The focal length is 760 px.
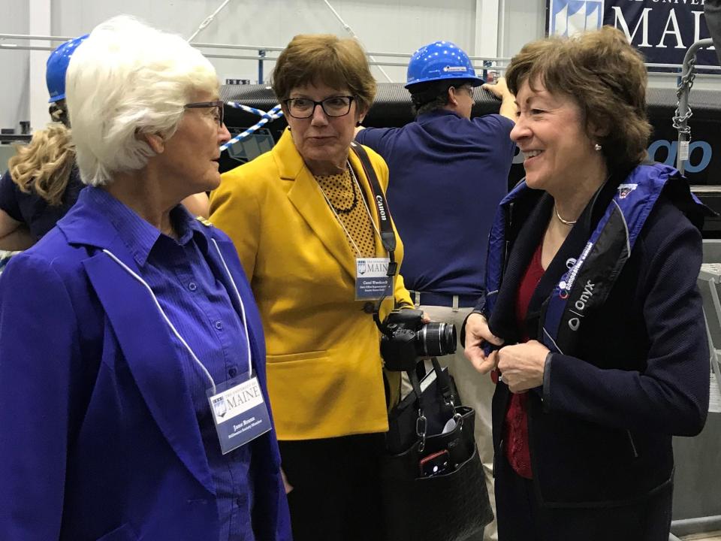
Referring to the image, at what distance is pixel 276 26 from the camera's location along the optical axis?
8164 mm

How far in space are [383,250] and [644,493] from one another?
82 cm

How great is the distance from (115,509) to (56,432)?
0.15m

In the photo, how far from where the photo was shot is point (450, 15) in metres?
8.53

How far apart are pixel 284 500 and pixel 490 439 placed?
172 centimetres

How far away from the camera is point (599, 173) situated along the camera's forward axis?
1452mm

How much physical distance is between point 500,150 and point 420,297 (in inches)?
23.6

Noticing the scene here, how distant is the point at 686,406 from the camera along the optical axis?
1258 mm

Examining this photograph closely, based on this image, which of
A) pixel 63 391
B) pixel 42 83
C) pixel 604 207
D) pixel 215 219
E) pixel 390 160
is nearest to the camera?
pixel 63 391

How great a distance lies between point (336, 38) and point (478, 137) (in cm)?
99

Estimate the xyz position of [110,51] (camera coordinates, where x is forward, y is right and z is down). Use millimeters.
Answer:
(1109, -363, -319)

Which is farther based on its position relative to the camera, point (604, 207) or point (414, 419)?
point (414, 419)

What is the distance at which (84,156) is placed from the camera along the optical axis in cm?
116

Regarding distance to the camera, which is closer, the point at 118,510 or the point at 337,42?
the point at 118,510

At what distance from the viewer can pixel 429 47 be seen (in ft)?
9.30

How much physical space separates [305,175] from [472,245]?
3.43 ft

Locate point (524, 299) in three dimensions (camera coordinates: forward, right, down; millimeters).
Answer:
(1532, 330, 58)

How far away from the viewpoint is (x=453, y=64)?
109 inches

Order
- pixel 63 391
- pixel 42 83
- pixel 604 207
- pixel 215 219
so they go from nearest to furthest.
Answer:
1. pixel 63 391
2. pixel 604 207
3. pixel 215 219
4. pixel 42 83

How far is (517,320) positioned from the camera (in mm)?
1560

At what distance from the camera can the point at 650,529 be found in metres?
1.42

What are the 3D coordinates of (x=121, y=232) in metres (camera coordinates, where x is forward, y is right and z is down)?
(1.12, -0.35, -0.06)

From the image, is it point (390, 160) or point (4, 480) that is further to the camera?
point (390, 160)
